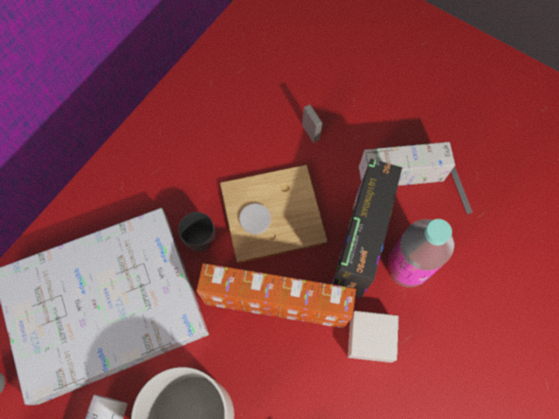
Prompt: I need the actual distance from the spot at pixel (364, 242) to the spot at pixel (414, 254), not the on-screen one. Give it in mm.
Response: approximately 66 mm

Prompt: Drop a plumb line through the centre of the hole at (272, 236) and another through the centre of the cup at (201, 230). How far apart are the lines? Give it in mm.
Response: approximately 111 mm

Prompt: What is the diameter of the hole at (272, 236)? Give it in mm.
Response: approximately 11 mm

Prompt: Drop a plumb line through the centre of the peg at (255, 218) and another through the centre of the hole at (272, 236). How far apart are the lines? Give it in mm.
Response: approximately 38 mm

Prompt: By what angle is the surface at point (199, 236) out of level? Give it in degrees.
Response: approximately 0 deg

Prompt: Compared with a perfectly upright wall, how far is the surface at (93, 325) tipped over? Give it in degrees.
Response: approximately 90 deg

